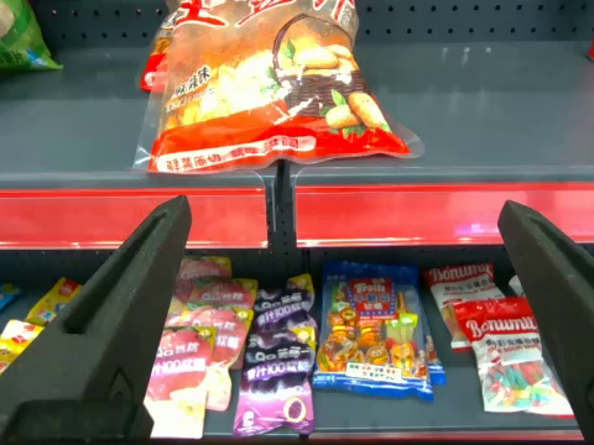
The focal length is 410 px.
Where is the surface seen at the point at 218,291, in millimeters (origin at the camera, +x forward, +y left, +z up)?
(732, 138, -123)

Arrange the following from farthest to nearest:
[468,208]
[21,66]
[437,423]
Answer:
[437,423] → [21,66] → [468,208]

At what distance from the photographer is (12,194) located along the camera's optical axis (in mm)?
285

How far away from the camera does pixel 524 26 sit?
489mm

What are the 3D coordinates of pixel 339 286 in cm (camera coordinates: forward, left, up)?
(68.9, -7.2, -10.9)

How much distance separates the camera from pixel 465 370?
60.0cm

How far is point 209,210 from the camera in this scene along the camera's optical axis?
27.3cm

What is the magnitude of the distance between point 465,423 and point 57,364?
59.2 centimetres

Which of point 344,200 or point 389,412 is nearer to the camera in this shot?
point 344,200

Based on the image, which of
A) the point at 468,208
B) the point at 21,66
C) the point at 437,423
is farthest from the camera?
the point at 437,423

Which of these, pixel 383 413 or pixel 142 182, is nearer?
pixel 142 182

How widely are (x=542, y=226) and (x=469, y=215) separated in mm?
163

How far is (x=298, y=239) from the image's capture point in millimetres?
274

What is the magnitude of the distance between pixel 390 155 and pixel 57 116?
0.967ft

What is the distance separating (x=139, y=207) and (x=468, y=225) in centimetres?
21.8

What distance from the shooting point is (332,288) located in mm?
689

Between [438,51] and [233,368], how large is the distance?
1.708 ft

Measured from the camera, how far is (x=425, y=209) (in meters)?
0.264

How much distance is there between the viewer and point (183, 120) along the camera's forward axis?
0.282 m

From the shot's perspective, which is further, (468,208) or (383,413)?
(383,413)

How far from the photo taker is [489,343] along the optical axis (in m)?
0.600

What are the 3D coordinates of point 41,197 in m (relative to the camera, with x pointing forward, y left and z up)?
(0.284, 0.171, 0.017)

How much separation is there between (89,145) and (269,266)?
1.515 ft
